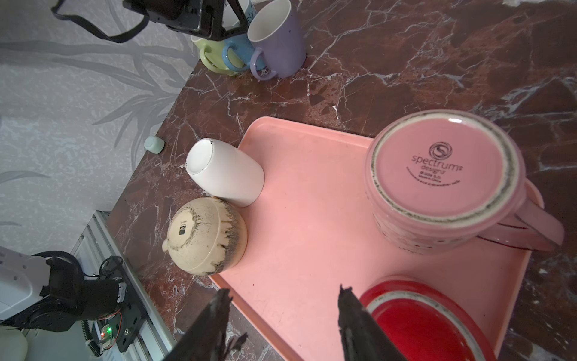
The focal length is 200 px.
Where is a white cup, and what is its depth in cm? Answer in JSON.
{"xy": [225, 172], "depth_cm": 27.7}
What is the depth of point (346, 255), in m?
0.245
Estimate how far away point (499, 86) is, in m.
0.232
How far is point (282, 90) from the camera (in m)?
0.401
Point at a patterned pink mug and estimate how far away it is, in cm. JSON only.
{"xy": [445, 181], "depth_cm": 12.8}
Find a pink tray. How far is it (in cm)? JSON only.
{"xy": [317, 246], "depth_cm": 26.4}
